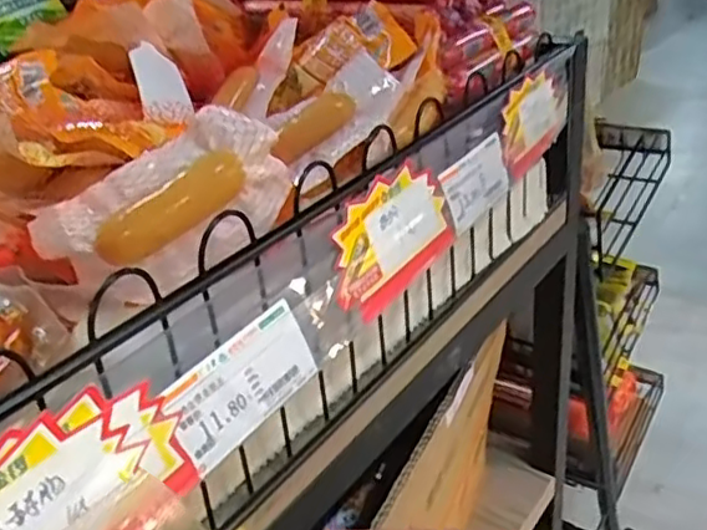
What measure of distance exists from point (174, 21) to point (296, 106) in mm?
104

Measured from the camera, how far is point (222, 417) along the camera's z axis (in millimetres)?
312

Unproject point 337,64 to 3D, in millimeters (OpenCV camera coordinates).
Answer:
(-10, -127, 472)

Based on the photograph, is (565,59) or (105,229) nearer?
(105,229)

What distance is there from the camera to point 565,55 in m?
0.607

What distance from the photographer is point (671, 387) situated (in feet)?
5.161

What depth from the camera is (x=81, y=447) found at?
266mm

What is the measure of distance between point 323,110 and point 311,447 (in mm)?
196

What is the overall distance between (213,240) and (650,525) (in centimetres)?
119.9

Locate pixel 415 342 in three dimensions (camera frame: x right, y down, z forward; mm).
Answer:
(41, 51, 496)

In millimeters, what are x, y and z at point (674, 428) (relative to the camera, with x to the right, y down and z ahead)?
(628, 321, 1477)

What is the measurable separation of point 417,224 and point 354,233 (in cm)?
5.7

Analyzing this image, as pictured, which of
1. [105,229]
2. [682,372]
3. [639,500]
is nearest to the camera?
[105,229]

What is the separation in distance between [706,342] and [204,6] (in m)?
1.550

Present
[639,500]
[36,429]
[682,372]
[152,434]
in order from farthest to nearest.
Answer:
1. [682,372]
2. [639,500]
3. [152,434]
4. [36,429]

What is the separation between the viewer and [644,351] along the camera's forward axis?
5.669 feet

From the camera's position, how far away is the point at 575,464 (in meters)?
1.069

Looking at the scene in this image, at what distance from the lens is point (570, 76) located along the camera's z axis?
613 millimetres

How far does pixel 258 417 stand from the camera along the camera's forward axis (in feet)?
1.081

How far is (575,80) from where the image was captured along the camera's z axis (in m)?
0.622

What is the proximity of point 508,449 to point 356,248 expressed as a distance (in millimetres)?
546

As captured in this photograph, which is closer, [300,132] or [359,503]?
[300,132]

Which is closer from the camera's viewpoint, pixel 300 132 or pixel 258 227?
pixel 258 227
